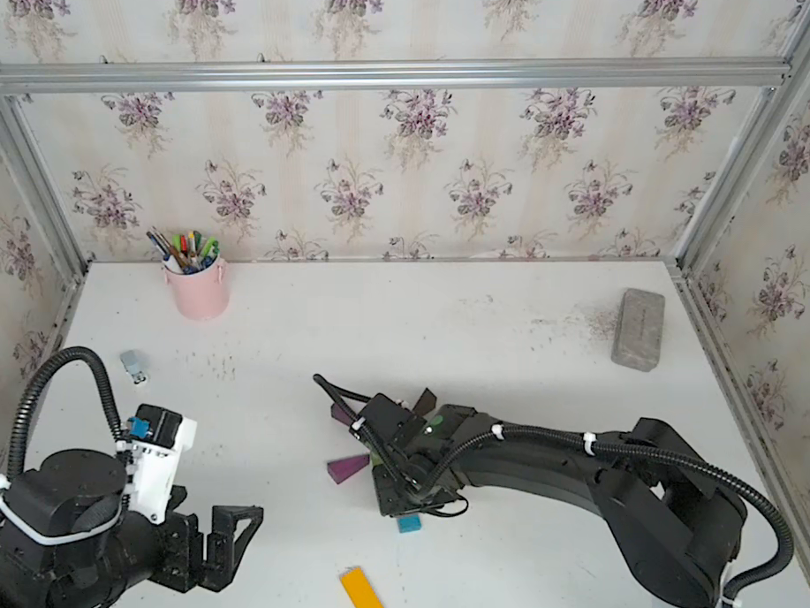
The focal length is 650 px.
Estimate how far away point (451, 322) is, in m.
1.132
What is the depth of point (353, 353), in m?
1.088
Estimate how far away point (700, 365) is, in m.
1.089
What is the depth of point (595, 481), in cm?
51.4
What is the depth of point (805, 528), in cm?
94.9
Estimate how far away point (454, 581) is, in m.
0.855
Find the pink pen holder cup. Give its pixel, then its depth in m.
(199, 303), 1.129 m
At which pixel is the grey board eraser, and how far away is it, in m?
(639, 320), 1.104 m
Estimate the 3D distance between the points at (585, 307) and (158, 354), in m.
0.750
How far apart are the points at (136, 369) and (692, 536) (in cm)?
81.8
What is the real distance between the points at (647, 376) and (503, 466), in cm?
57.1
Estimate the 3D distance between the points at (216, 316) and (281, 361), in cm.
15.2
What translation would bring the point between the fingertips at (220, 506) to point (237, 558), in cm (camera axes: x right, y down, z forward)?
3.0, 2.6, -6.7
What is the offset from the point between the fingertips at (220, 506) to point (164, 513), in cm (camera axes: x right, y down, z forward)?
-2.2, -2.3, -10.3
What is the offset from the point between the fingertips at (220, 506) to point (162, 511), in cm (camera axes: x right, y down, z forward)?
-2.3, -2.5, -10.3
